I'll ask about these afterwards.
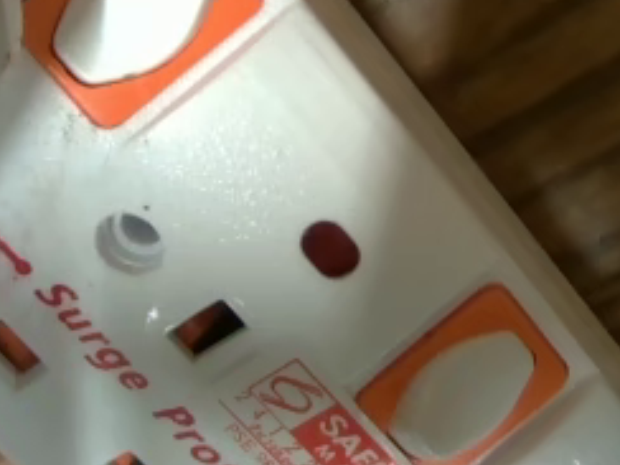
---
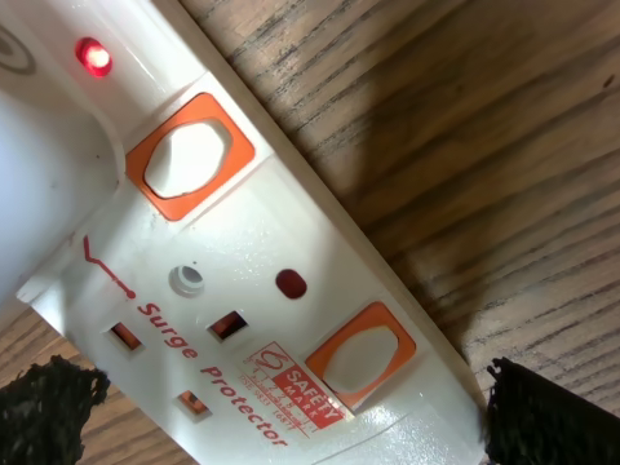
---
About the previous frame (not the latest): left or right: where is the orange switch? right
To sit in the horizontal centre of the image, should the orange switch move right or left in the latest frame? right
